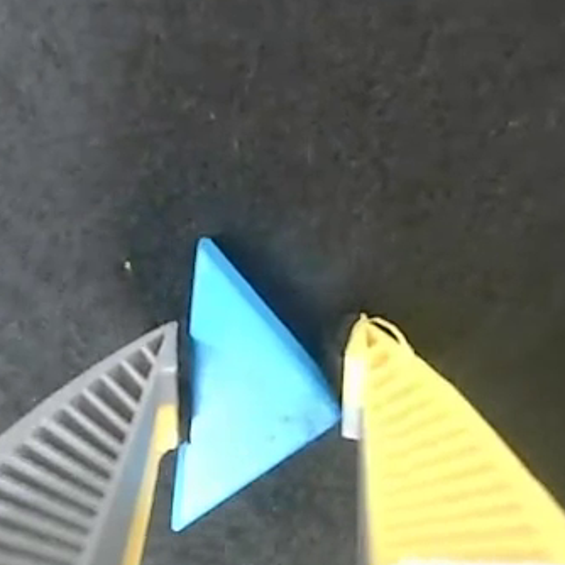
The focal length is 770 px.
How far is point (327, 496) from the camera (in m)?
0.119
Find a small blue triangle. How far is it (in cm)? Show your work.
Position in the image: (244, 393)
Edge pixels: (192, 384), (335, 397)
Apparent span = √((335 − 192)² + (397 − 384)²) = 144 px
Actual span ≈ 2.1 cm
Distance = focal length × actual span / apparent span = 770 × 2.1 / 144 = 11.2 cm
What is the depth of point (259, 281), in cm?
10.5
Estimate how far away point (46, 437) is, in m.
0.095
